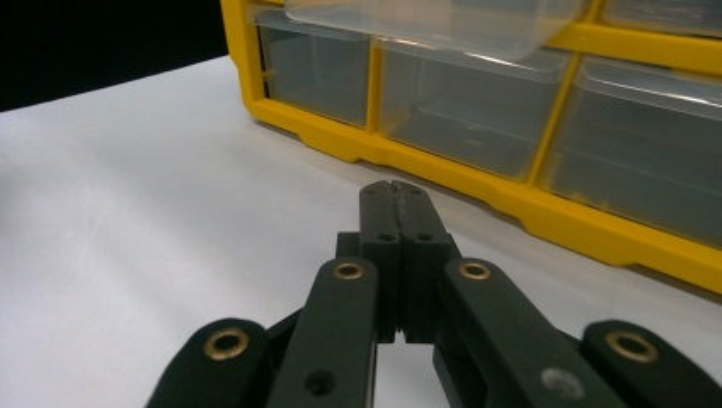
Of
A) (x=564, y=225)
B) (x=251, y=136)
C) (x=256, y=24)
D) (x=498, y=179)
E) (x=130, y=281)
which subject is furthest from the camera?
(x=251, y=136)

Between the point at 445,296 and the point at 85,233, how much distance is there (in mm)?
237

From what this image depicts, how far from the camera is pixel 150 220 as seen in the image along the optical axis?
23.7 cm

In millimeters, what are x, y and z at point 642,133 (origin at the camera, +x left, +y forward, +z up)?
(-141, 184, 35)

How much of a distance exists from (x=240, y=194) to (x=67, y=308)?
11.6cm

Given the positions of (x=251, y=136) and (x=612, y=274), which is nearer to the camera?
(x=612, y=274)

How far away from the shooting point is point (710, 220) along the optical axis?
0.606ft

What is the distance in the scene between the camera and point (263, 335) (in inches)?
2.36

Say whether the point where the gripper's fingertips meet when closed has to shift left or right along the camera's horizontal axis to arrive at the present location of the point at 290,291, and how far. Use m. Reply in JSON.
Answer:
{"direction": "left", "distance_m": 0.046}

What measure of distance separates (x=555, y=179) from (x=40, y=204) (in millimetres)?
331

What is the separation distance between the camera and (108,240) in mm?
220

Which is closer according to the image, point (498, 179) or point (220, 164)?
point (498, 179)

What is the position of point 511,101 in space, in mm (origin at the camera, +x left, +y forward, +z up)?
(-87, 213, 59)

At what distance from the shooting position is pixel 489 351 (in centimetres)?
5.6

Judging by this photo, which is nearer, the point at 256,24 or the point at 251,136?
the point at 256,24

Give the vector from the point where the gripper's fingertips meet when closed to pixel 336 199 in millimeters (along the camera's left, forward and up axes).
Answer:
(26, 149, 9)

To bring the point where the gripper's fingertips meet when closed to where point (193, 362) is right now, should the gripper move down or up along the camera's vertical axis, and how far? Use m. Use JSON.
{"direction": "down", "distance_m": 0.017}

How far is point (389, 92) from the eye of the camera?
0.856 ft

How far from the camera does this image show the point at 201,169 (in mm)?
287

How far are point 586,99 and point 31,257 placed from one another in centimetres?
31.3

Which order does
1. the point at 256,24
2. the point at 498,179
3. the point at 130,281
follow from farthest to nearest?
the point at 256,24 > the point at 498,179 > the point at 130,281

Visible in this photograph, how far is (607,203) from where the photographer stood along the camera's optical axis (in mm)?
210

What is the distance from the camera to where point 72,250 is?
0.695 ft

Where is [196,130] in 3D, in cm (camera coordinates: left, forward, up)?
(15.2, 34.2, 6.8)

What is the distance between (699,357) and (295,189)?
0.240 meters

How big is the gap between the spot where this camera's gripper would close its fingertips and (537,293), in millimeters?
129

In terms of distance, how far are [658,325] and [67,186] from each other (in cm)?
37.4
